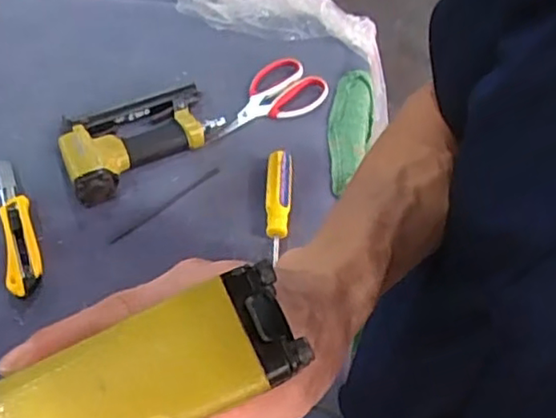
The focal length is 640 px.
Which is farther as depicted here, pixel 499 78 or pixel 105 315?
pixel 499 78

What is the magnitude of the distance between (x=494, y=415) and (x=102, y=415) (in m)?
0.17

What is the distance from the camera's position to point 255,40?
93.4 cm

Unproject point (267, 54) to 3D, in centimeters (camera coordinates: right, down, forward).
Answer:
(-1.4, -21.8, 91.8)

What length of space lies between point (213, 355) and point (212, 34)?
0.81 m

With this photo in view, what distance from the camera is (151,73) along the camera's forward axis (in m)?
0.89

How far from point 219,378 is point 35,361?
6.3 cm

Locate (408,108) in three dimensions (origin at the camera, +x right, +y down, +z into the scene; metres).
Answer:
(0.091, -0.069, 0.447)

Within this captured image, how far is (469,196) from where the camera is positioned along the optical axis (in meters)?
0.34

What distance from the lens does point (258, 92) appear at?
0.86 meters

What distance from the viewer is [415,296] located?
16.85 inches

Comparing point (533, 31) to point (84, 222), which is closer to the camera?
point (533, 31)

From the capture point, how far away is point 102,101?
0.86 m

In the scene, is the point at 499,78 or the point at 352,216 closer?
the point at 499,78

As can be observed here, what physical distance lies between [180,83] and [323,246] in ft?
1.92

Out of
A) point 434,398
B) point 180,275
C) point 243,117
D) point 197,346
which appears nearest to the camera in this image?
point 197,346

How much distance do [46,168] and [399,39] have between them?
56.66 inches

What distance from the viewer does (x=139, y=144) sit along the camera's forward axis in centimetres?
80.4

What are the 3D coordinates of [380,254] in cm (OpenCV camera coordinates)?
(5.4, 2.4, 33.4)

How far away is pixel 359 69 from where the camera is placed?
913mm

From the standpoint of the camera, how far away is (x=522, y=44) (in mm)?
304

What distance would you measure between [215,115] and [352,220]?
50.4 cm

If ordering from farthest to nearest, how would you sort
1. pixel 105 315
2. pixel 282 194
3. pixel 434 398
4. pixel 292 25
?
pixel 292 25 > pixel 282 194 > pixel 434 398 > pixel 105 315
